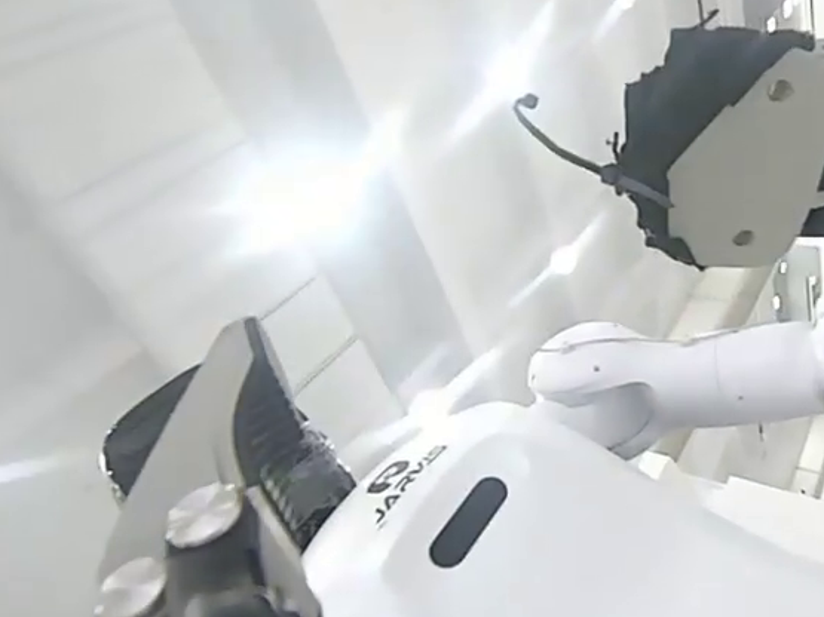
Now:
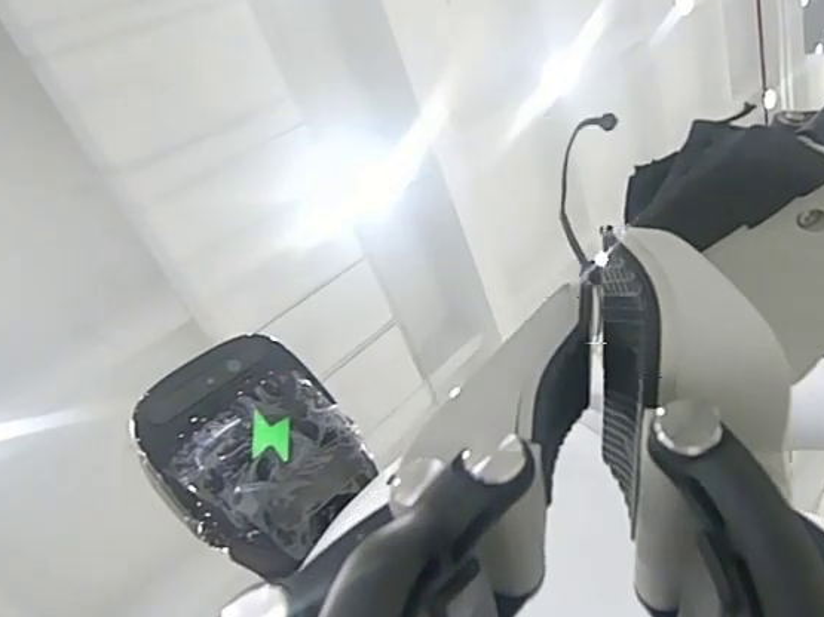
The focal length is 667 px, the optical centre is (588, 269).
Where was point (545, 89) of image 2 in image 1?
[492, 90]
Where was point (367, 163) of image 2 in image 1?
[316, 177]
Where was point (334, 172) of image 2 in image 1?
[283, 188]
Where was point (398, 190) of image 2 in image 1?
[351, 202]
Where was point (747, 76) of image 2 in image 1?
hidden
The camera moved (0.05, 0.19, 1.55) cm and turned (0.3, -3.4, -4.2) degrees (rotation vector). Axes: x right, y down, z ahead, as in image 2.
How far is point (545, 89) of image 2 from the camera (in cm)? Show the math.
Same point in image 1: (492, 90)
Lens distortion: small
Corrected for the turn = (492, 90) rotated by (-0.3, 3.4, 4.2) degrees = (545, 90)
Disparity in y = 90 − 89 = 1 px, too small to triangulate
Depth ≈ 566.9 cm
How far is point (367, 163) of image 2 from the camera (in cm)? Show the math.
Same point in image 1: (316, 177)
Lens distortion: small
Corrected for the turn = (316, 177) rotated by (-0.3, 3.4, 4.2) degrees = (368, 165)
Disparity in y = 165 − 163 = 2 px, too small to triangulate
Depth ≈ 511.9 cm
